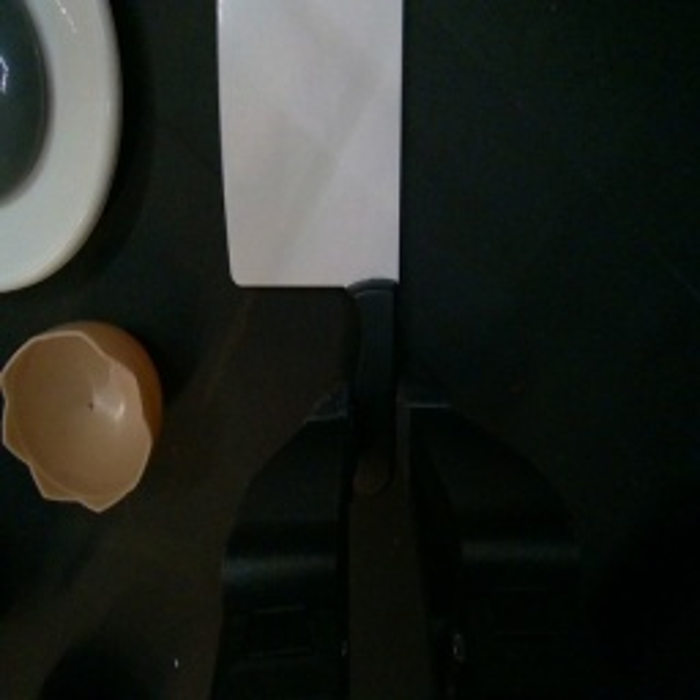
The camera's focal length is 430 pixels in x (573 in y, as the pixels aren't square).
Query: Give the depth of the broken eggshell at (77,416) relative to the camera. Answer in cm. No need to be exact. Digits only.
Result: 14
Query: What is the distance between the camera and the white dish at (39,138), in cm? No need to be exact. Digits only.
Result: 13
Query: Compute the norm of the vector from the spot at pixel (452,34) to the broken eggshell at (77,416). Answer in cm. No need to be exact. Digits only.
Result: 15
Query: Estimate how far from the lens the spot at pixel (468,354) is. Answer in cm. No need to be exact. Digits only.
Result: 15
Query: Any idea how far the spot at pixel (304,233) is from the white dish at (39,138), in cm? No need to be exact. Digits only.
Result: 8
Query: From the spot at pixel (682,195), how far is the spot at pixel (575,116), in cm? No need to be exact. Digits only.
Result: 4
